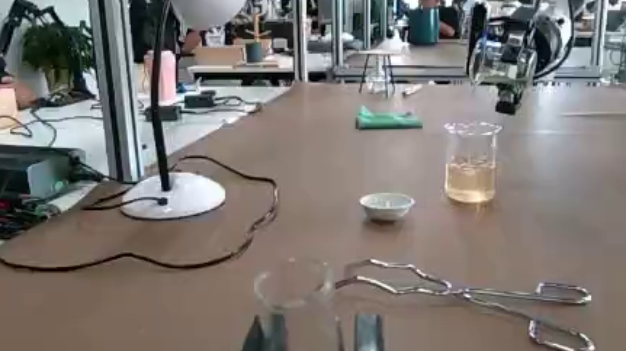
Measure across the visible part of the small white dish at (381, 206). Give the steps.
Real span ≈ 5.8 cm
Opposite edges: (363, 207), (411, 207)
Apparent span = 411 - 363 = 48 px
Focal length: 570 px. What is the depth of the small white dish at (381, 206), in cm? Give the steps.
Depth = focal length * real span / apparent span = 570 * 5.8 / 48 = 68.9 cm
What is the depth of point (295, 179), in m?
0.882
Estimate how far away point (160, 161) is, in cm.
73.8
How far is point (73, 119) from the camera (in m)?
1.459
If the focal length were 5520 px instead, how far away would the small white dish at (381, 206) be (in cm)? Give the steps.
Depth = focal length * real span / apparent span = 5520 * 5.8 / 48 = 667.0 cm
